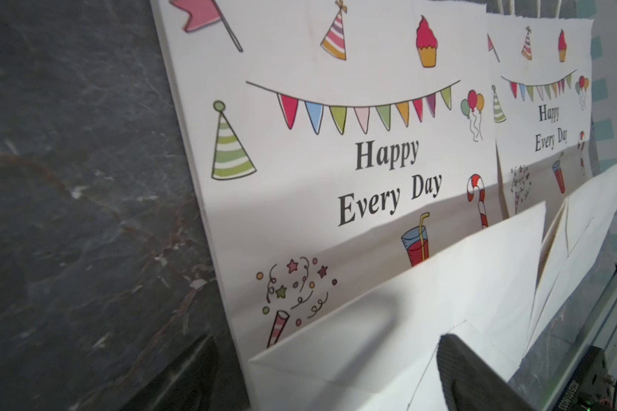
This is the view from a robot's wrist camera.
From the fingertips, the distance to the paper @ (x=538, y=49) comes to twelve inches.
